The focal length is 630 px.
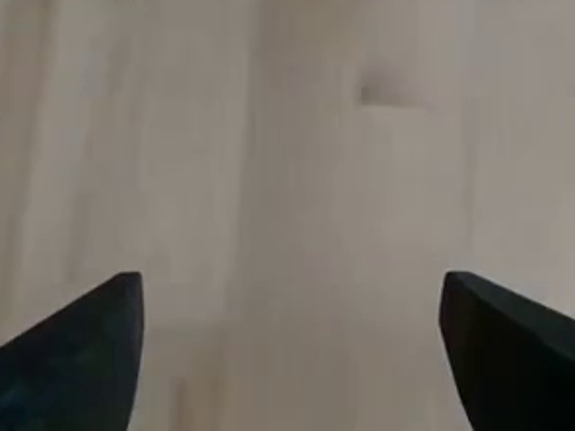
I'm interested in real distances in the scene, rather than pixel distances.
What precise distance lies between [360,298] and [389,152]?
2.35 inches

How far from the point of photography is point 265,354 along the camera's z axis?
0.248 m

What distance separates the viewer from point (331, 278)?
25.2 cm

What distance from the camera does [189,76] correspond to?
0.269 meters

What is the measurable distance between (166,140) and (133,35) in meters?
0.052

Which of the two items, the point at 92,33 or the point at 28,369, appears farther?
the point at 92,33

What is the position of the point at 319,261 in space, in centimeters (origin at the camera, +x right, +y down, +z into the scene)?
(1.2, 1.8, 25.3)

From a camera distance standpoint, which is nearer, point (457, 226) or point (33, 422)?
point (33, 422)

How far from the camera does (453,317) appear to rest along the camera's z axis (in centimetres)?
10.7

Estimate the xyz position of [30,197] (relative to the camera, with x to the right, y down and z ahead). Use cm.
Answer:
(-11.1, -0.8, 26.4)

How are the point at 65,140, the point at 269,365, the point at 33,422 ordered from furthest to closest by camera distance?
1. the point at 65,140
2. the point at 269,365
3. the point at 33,422

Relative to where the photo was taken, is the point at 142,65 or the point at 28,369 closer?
the point at 28,369

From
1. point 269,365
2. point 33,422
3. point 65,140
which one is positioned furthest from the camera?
point 65,140

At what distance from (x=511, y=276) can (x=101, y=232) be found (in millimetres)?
164

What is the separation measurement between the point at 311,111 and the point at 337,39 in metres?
0.033

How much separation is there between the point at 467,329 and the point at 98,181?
198 millimetres

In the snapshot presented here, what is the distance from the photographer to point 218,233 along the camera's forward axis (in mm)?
257

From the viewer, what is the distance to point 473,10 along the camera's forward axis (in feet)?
0.877

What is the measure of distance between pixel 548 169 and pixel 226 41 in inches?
5.56

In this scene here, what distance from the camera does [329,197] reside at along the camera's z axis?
0.257m

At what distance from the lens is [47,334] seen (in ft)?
0.252

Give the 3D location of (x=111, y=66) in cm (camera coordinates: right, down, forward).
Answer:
(-7.8, -6.5, 27.2)

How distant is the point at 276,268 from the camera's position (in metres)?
0.254
